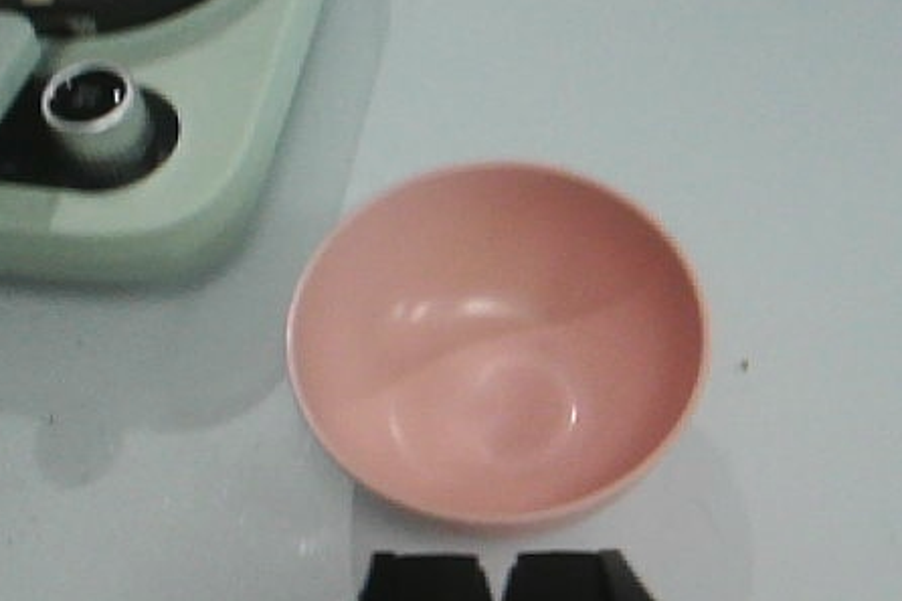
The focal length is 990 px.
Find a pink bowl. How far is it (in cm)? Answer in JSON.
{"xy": [496, 330], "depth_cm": 36.5}
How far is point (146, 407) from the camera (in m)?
0.371
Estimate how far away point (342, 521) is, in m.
0.346
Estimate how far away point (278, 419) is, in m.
0.368
